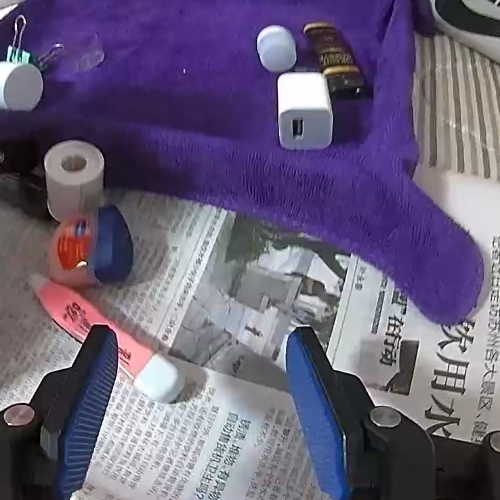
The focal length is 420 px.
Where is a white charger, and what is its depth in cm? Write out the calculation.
Pixel: (303, 106)
Edge pixels: (277, 111), (332, 110)
Apparent span = sqrt((332 - 277)^2 + (111 - 110)^2) = 55 px
Actual span ≈ 2.6 cm
Distance from the camera = focal length * actual span / apparent span = 420 * 2.6 / 55 = 19.9 cm
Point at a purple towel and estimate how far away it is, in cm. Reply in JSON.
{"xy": [179, 100], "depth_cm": 24.2}
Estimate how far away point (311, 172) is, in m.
0.155
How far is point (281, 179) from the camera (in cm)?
16.4
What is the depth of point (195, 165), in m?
0.178
